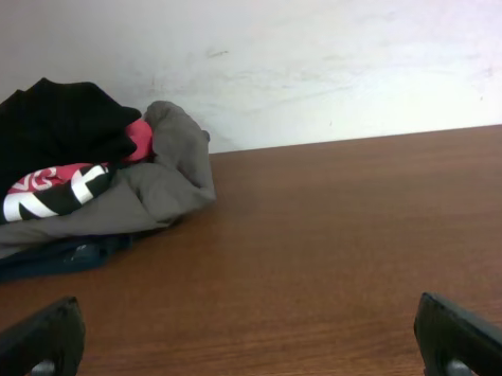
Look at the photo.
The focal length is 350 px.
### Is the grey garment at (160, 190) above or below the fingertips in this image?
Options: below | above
above

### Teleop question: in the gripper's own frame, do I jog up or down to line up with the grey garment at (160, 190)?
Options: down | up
down

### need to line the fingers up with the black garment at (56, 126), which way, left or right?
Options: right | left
left

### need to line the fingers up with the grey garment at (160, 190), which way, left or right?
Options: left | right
left

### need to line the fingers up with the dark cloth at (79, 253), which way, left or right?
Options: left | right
left

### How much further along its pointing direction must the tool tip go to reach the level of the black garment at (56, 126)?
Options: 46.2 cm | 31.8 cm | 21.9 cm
31.8 cm

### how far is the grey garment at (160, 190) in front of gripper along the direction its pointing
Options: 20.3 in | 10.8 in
10.8 in

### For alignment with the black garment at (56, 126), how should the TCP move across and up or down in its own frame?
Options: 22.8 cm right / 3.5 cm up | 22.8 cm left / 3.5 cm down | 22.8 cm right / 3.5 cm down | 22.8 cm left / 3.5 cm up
22.8 cm left / 3.5 cm down

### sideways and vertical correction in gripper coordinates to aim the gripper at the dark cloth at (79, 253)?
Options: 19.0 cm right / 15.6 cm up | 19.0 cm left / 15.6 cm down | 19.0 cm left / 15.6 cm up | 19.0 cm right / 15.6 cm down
19.0 cm left / 15.6 cm down

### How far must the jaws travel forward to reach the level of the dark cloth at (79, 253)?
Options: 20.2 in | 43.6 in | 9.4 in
9.4 in

